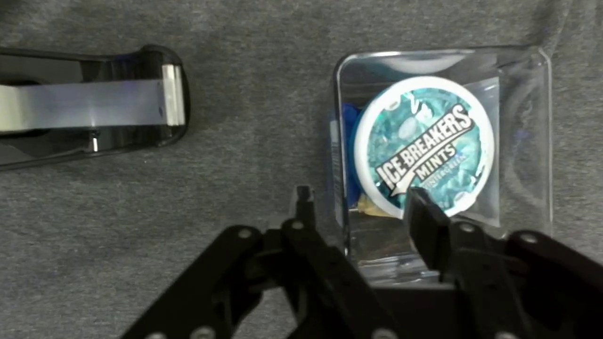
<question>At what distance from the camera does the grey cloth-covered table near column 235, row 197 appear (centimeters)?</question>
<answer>22.1</answer>
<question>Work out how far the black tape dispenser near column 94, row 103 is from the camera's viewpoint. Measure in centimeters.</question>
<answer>15.2</answer>
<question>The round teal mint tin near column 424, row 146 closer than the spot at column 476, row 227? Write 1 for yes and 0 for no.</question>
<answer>0</answer>
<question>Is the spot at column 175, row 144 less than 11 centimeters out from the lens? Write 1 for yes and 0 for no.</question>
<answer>0</answer>
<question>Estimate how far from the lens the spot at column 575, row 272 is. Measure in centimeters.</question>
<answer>9.9</answer>
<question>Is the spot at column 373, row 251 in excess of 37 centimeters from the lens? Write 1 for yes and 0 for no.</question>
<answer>0</answer>
